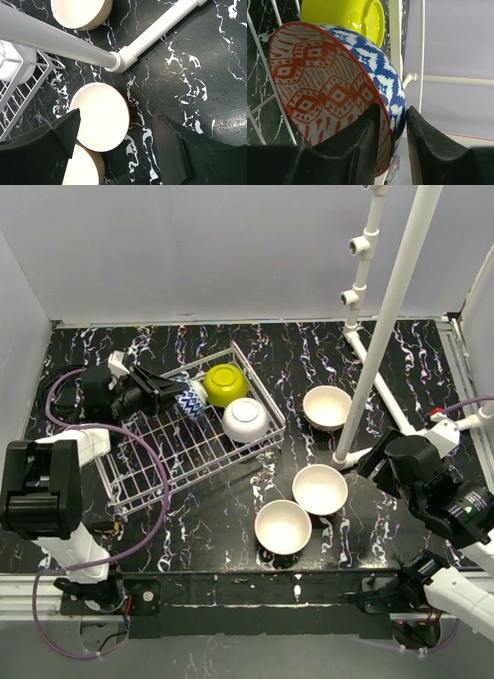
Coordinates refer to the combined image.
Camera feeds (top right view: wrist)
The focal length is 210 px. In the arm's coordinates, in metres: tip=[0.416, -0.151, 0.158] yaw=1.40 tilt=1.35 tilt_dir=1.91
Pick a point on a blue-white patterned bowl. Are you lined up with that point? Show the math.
Blue-white patterned bowl: pixel (380, 67)
Spot straight below the gripper: (288, 94)
Gap right in the picture ≈ -0.020 m (as if seen from straight overhead; perspective puts the point's pixel right of the landing spot)
Gap up in the picture ≈ 0.036 m
Picture right, in the arm's axes = (cos(yaw), sin(yaw)) = (cos(1.40), sin(1.40)) = (0.170, 0.985)
Picture up, in the arm's axes = (-sin(yaw), cos(yaw)) = (-0.985, 0.170)
Move = gap right × picture right + gap up × picture up = -0.020 × (0.170, 0.985) + 0.036 × (-0.985, 0.170) = (-0.039, -0.014) m
New position = tip + move = (0.416, -0.151) + (-0.039, -0.014) = (0.377, -0.165) m
Length of the move = √((-0.039)² + (-0.014)²) = 0.041 m
Lined up (within 0.02 m)? 0.041 ≥ 0.02, so no
